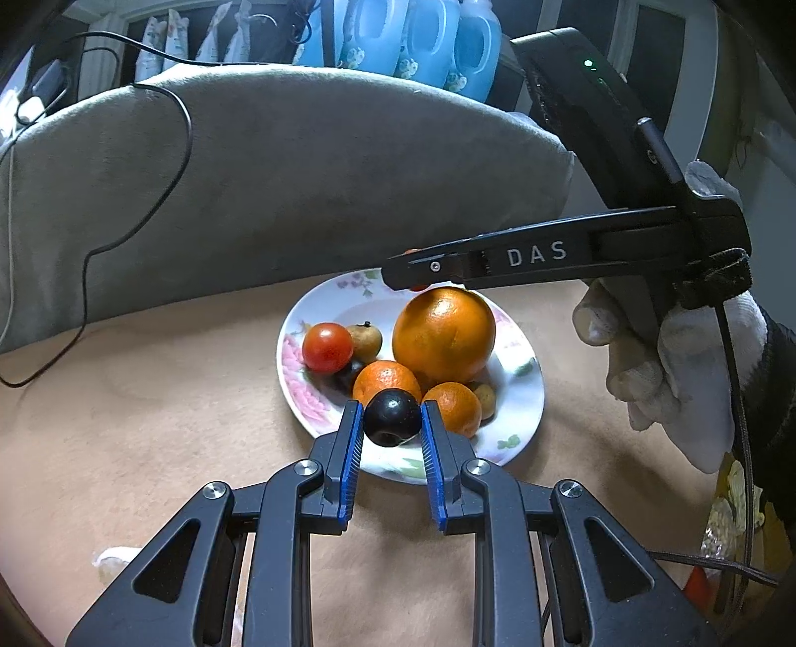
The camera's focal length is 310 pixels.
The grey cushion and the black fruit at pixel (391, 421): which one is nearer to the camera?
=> black fruit
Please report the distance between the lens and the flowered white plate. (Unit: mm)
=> 235
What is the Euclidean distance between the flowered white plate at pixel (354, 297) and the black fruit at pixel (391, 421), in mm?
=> 144
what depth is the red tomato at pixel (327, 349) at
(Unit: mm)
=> 167
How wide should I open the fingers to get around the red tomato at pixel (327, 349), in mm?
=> 29
